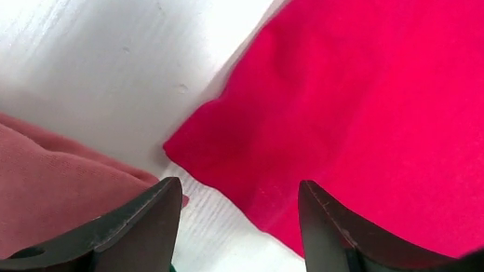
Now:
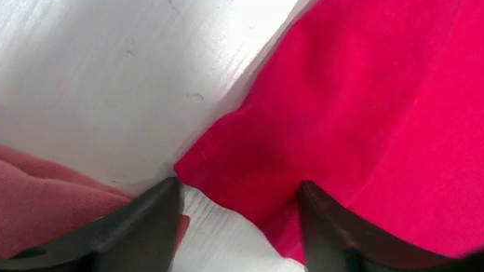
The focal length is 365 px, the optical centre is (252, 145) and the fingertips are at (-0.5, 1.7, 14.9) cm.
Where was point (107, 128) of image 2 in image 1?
[107, 110]
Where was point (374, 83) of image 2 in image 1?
[334, 78]
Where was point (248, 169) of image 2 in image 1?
[227, 151]
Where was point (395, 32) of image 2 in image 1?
[349, 34]
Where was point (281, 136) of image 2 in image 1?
[255, 122]
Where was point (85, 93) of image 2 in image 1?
[89, 82]
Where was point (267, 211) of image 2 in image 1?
[244, 188]
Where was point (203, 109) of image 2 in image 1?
[187, 97]
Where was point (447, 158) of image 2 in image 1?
[406, 147]
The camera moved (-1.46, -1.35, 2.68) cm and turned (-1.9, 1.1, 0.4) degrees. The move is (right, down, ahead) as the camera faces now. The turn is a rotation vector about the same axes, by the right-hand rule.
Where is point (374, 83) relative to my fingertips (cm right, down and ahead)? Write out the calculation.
In image 1: (334, 78)
Lens distortion: small
Corrected for the turn = (334, 78) rotated by (1.9, -1.1, -0.4) degrees = (327, 65)
Shift in x = 327 − 374 = -47 px
Pixels from centre = 327 − 252 = 75 px
Depth = (focal length × move right − pixels from centre × move ahead) ÷ shift = (365 × (-1.46) − 75 × 2.68) ÷ (-47) = (-532.9 − 201) ÷ (-47) = -733.9 ÷ (-47) = 15.6 cm
Right of the camera = (x − centre x) × depth ÷ focal length = (374 − 252) × 15.6 ÷ 365 = 5.2 cm
Down from the camera = (y − centre y) × depth ÷ focal length = (83 − 145) × 15.6 ÷ 365 = -2.6 cm
From the fingertips = (right, down, depth) − fingertips = (5.2, -2.6, 15.6) − (-0.5, 1.7, 14.9) = (5.7, -4.3, 0.7) cm
Between the fingers? no
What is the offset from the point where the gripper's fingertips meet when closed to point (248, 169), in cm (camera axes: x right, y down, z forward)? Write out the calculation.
In image 1: (227, 151)
Lens distortion: small
Corrected for the turn = (227, 151) rotated by (1.9, -1.1, -0.4) degrees = (220, 139)
Shift in y = 139 − 169 = -30 px
Pixels from centre = 139 − 145 = -6 px
Depth = (focal length × move down − pixels from centre × move ahead) ÷ shift = (365 × (-1.35) − (-6) × 2.68) ÷ (-30) = (-492.75 − (-16.08)) ÷ (-30) = -476.67 ÷ (-30) = 15.9 cm
Right of the camera = (x − centre x) × depth ÷ focal length = (248 − 252) × 15.9 ÷ 365 = -0.2 cm
Down from the camera = (y − centre y) × depth ÷ focal length = (169 − 145) × 15.9 ÷ 365 = 1.0 cm
From the fingertips = (right, down, depth) − fingertips = (-0.2, 1.0, 15.9) − (-0.5, 1.7, 14.9) = (0.3, -0.7, 1.0) cm
Between the fingers? maybe
